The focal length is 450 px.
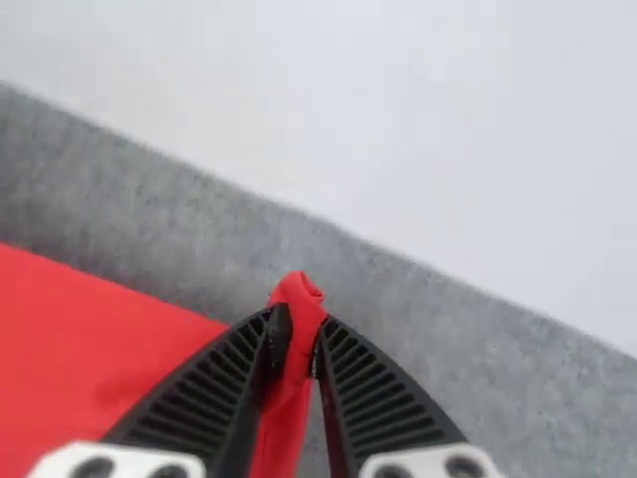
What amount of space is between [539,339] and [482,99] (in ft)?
0.667

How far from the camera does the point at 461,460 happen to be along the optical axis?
0.245 ft

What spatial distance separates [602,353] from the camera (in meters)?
0.366

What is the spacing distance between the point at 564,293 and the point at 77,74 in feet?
1.180

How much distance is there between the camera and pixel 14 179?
0.240m

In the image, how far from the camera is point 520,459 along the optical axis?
0.283 meters

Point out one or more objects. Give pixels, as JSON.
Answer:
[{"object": "red shirt", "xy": [90, 349]}]

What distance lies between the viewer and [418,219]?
307 millimetres

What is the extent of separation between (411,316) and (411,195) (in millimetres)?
81

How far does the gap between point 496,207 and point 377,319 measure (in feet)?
0.341

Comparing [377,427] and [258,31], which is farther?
[258,31]

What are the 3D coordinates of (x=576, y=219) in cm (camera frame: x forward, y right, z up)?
(28.4, 15.7, 1.3)

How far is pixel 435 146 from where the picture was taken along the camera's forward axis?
0.849ft

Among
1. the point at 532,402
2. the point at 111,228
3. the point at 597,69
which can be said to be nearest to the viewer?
the point at 597,69

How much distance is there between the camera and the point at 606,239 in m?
0.294

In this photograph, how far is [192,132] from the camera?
27.8 centimetres

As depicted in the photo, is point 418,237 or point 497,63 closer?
point 497,63

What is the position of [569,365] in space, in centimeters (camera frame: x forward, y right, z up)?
(34.2, 18.3, -9.6)
